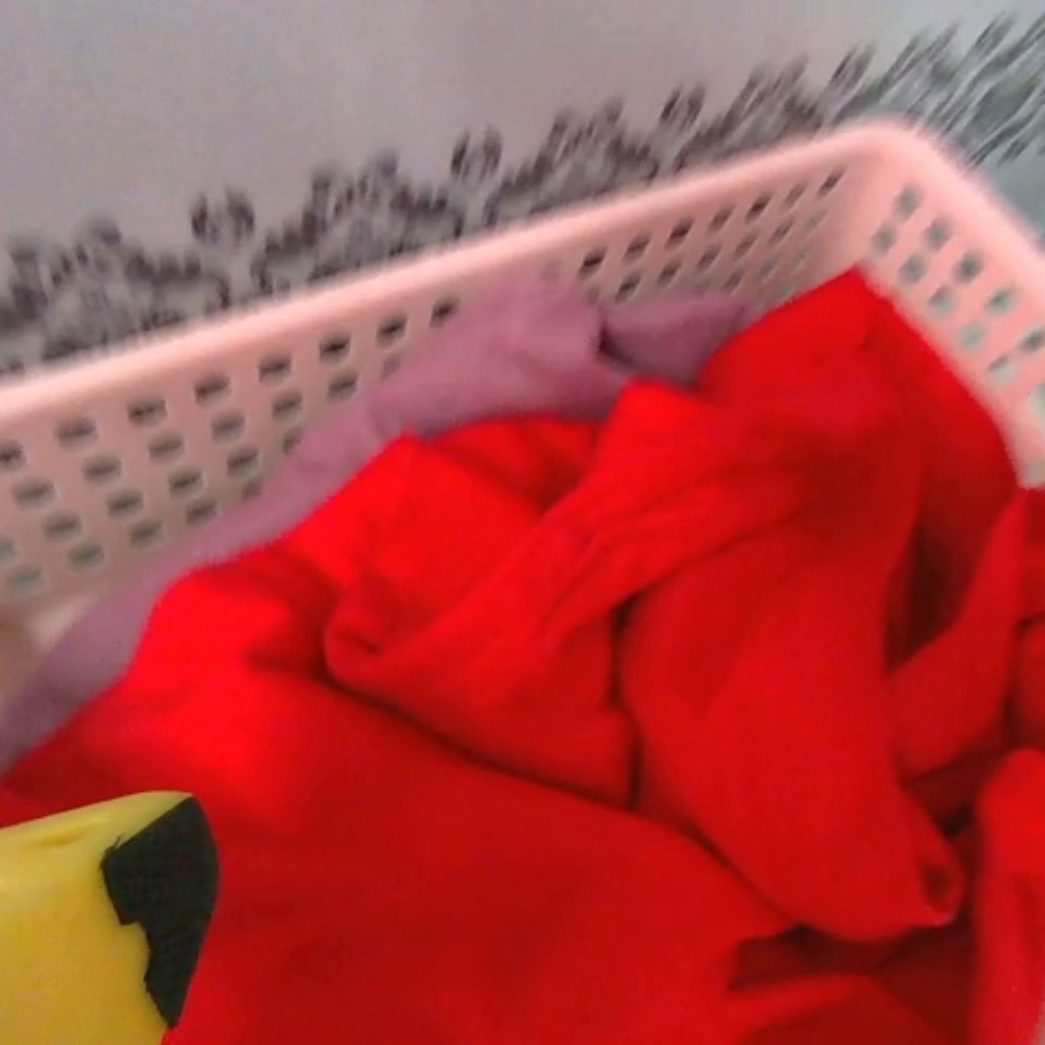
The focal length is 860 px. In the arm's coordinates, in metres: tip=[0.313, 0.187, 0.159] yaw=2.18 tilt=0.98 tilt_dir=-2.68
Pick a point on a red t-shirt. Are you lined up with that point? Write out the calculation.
Red t-shirt: at (667, 654)
Spot straight below the gripper: (546, 909)
Gap right in the image: about 0.023 m
Gap up in the image: about 0.050 m
Image right, in the arm's axes = (cos(yaw), sin(yaw)) = (cos(2.18), sin(2.18)) = (-0.572, 0.820)
Image up, in the arm's axes = (-sin(yaw), cos(yaw)) = (-0.820, -0.572)
Move = gap right * image right + gap up * image up = 0.023 * (-0.572, 0.820) + 0.050 * (-0.820, -0.572) = (-0.054, -0.010) m
Target = tip + move = (0.313, 0.187) + (-0.054, -0.010) = (0.259, 0.177) m
Distance to move = sqrt((-0.054)^2 + (-0.010)^2) = 0.055 m
Lined up (within 0.02 m)? 0.055 >= 0.02, so no
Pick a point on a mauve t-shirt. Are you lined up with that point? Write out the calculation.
Mauve t-shirt: at (493, 360)
Spot straight below the gripper: (546, 909)
Gap right in the image: about -0.021 m
Gap up in the image: about 0.124 m
Image right, in the arm's axes = (cos(yaw), sin(yaw)) = (cos(2.18), sin(2.18)) = (-0.572, 0.820)
Image up, in the arm's axes = (-sin(yaw), cos(yaw)) = (-0.820, -0.572)
Move = gap right * image right + gap up * image up = -0.021 * (-0.572, 0.820) + 0.124 * (-0.820, -0.572) = (-0.090, -0.088) m
Target = tip + move = (0.313, 0.187) + (-0.090, -0.088) = (0.223, 0.099) m
Distance to move = sqrt((-0.090)^2 + (-0.088)^2) = 0.126 m
Lined up (within 0.02 m)? 0.126 >= 0.02, so no
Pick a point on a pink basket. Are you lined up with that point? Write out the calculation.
Pink basket: at (384, 327)
Spot straight below the gripper: (546, 909)
Gap right in the image: about -0.048 m
Gap up in the image: about 0.132 m
Image right, in the arm's axes = (cos(yaw), sin(yaw)) = (cos(2.18), sin(2.18)) = (-0.572, 0.820)
Image up, in the arm's axes = (-sin(yaw), cos(yaw)) = (-0.820, -0.572)
Move = gap right * image right + gap up * image up = -0.048 * (-0.572, 0.820) + 0.132 * (-0.820, -0.572) = (-0.081, -0.115) m
Target = tip + move = (0.313, 0.187) + (-0.081, -0.115) = (0.232, 0.072) m
Distance to move = sqrt((-0.081)^2 + (-0.115)^2) = 0.141 m
Lined up (within 0.02 m)? 0.141 >= 0.02, so no
